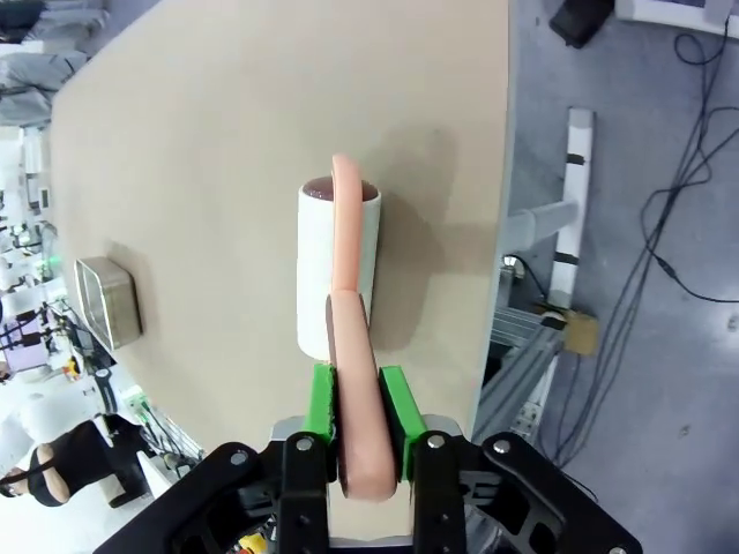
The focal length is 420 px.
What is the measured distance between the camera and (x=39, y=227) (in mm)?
2162

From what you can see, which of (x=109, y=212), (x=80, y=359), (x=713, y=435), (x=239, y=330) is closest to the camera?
(x=239, y=330)

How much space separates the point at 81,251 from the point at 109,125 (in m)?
0.366

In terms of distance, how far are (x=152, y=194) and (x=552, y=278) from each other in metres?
0.927

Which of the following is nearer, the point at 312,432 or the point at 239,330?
the point at 312,432

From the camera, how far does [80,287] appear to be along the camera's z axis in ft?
2.009

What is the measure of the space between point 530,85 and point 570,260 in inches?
18.12

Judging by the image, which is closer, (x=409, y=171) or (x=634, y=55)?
(x=409, y=171)

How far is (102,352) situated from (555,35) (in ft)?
7.932

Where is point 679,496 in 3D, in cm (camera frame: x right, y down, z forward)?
(91.0, 62.7, 87.2)

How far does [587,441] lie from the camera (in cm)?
104.2

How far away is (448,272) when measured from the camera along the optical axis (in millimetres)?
233

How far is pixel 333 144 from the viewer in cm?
26.1

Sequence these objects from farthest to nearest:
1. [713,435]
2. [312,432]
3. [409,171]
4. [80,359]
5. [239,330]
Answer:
1. [80,359]
2. [713,435]
3. [239,330]
4. [409,171]
5. [312,432]

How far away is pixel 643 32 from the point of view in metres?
0.696

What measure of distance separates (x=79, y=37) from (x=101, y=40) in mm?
395

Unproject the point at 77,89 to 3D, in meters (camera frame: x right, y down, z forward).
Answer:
(-0.585, -0.389, 0.621)

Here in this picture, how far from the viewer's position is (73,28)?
2.775 m

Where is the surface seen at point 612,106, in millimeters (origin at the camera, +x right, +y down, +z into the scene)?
(569, -418, 808)

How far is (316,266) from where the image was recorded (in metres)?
0.210

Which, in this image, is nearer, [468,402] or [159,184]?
[468,402]

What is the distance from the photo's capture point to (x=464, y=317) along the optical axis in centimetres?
23.3

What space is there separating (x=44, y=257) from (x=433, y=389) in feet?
9.737
